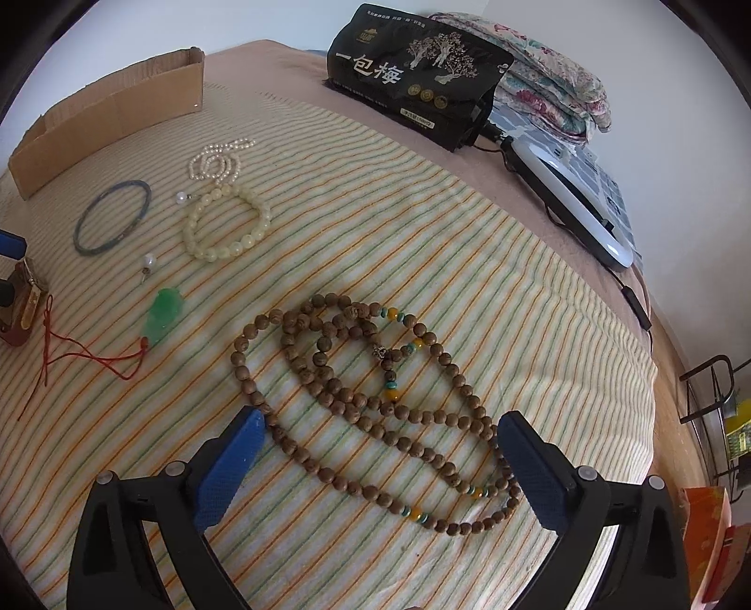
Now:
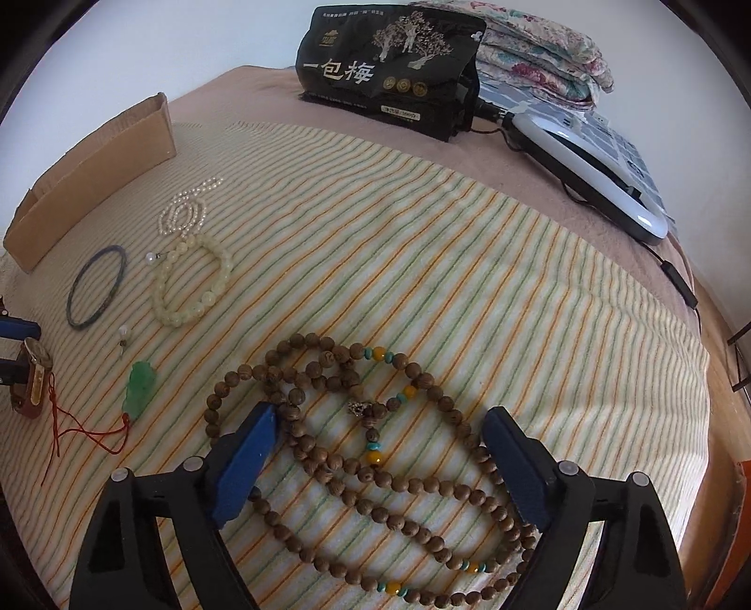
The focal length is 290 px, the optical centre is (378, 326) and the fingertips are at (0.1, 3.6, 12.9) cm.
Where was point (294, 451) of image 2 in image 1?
[322, 393]
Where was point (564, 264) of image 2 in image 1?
[540, 269]
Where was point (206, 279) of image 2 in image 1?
[244, 224]
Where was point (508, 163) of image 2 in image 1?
[502, 180]
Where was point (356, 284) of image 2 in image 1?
[381, 252]
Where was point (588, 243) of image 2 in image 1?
[561, 258]
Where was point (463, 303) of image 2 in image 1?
[463, 282]
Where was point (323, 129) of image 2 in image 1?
[348, 117]
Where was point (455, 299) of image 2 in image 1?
[457, 278]
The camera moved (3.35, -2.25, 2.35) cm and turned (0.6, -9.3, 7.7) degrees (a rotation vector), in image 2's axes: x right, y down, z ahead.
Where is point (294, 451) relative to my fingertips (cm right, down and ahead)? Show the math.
Same point in image 1: (322, 393)
Lens distortion: too large to triangulate
Estimated depth ≈ 10.1 cm
Right of the camera ≈ -3.3 cm
Down from the camera ≈ 4.8 cm
From the fingertips = (right, down, depth) - fingertips = (-3.3, 4.8, 10.1) - (0.1, 3.6, 12.9) = (-3.4, 1.2, -2.8) cm
Between the fingers? maybe
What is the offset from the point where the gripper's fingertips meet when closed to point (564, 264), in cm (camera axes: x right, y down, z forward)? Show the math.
Same point in image 1: (540, 269)
Lens distortion: too large to triangulate
Estimated depth ≈ 16.3 cm
Right of the camera ≈ 12.5 cm
Down from the camera ≈ -4.2 cm
From the fingertips = (right, down, depth) - fingertips = (12.5, -4.2, 16.3) - (0.1, 3.6, 12.9) = (12.4, -7.8, 3.4) cm
Between the fingers? no
